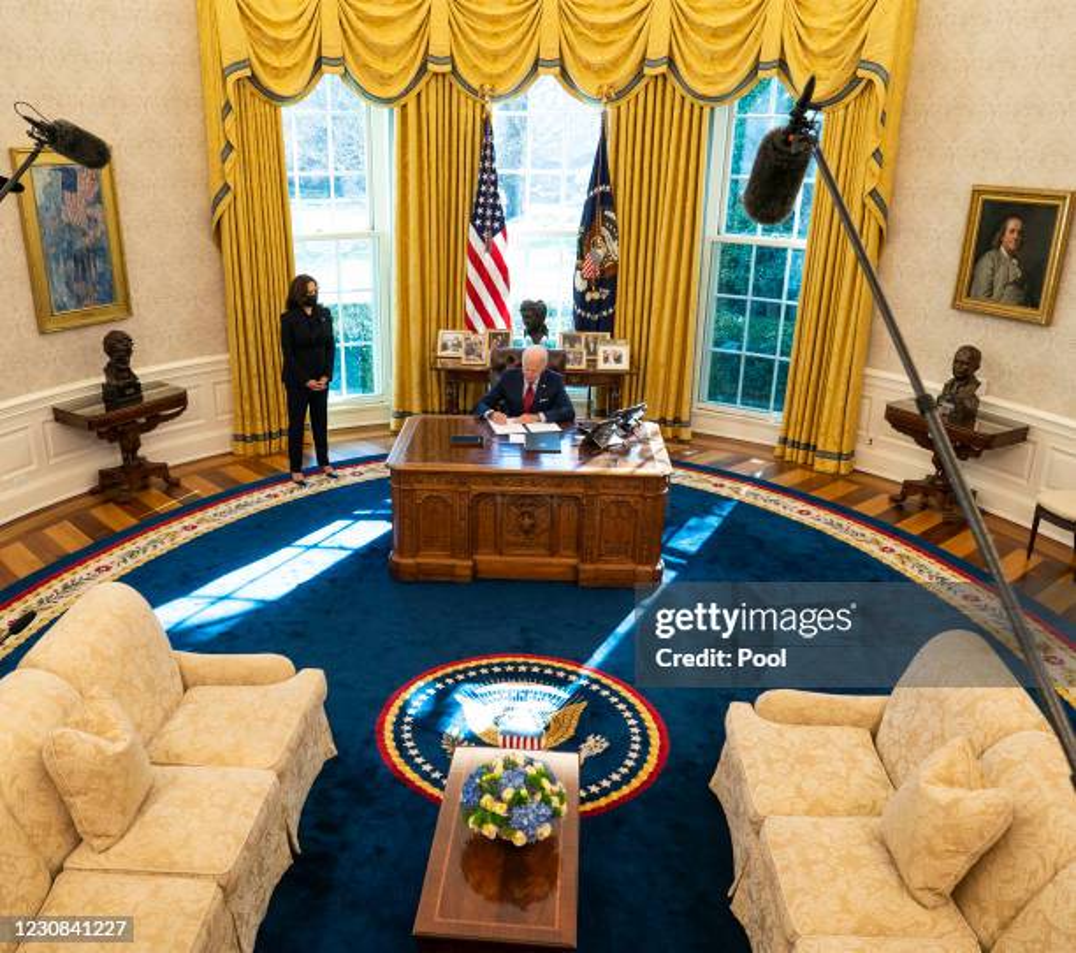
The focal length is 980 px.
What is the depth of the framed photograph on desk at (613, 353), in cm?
853.9
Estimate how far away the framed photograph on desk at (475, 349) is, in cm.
853.9
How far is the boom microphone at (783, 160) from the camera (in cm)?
180.3
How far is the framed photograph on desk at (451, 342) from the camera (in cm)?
855.5
